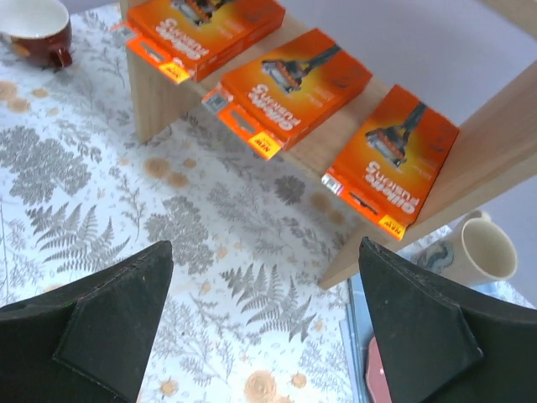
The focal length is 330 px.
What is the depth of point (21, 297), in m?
0.411
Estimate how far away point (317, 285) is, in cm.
52.4
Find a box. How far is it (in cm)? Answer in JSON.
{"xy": [273, 100], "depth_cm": 35.0}
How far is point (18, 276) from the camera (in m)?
0.421
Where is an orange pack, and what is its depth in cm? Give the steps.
Location: (384, 172)
Endpoints: (357, 131), (431, 187)
Apparent size = sqrt((431 - 357)**2 + (187 - 131)**2) = 93 px
Physical size ~ 9.9 cm
Depth = focal length * physical size / apparent size = 330 * 9.9 / 93 = 35.1 cm
